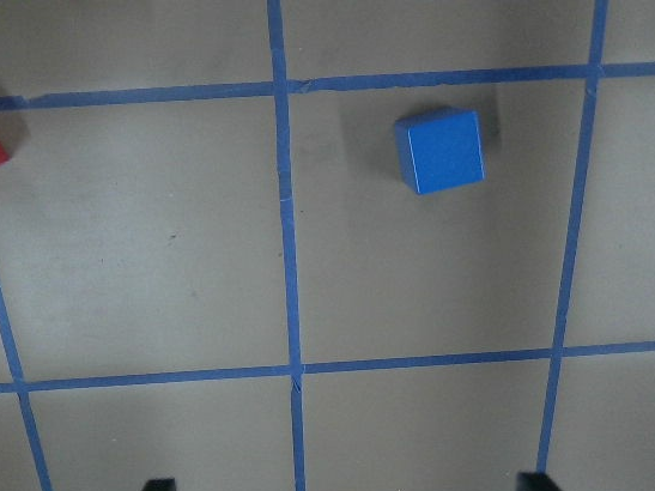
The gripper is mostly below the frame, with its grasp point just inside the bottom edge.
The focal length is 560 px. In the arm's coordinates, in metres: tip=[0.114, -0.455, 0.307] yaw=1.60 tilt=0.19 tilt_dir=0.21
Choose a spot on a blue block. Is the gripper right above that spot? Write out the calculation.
Blue block: pixel (438, 143)
Spot straight below the gripper: (302, 246)
Gap right in the picture ≈ 0.094 m
Gap up in the picture ≈ 0.083 m
Picture right, in the arm's axes = (cos(yaw), sin(yaw)) = (cos(1.60), sin(1.60)) = (-0.029, 1.000)
Picture up, in the arm's axes = (-sin(yaw), cos(yaw)) = (-1.000, -0.029)
Move = gap right × picture right + gap up × picture up = 0.094 × (-0.029, 1.000) + 0.083 × (-1.000, -0.029) = (-0.086, 0.092) m
Target = tip + move = (0.114, -0.455) + (-0.086, 0.092) = (0.028, -0.363) m
Distance to move = √((-0.086)² + 0.092²) = 0.126 m
Lined up (within 0.02 m)? 0.126 ≥ 0.02, so no
